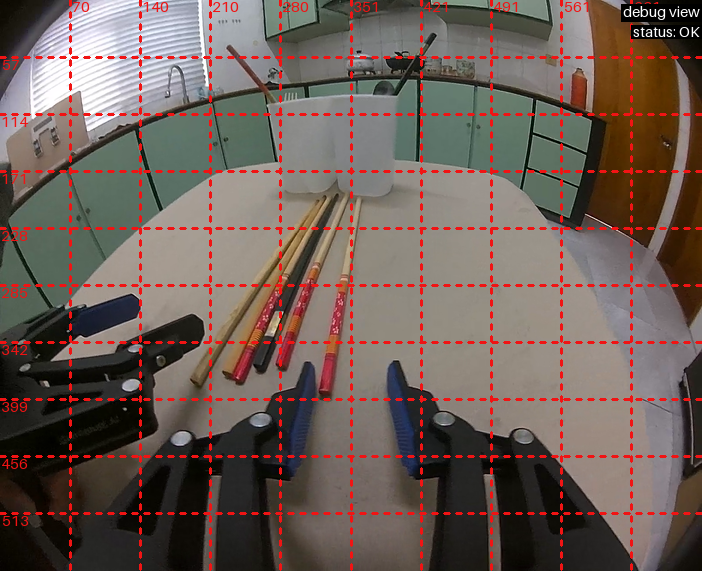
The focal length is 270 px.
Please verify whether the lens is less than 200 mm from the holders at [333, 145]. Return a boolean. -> False
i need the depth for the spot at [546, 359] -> 126 mm
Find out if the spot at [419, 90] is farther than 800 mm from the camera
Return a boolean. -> True
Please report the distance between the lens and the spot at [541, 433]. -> 95 mm
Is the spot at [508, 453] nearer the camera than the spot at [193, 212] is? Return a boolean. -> True
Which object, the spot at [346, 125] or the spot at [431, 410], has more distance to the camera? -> The spot at [346, 125]
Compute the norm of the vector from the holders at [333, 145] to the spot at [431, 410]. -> 287 mm
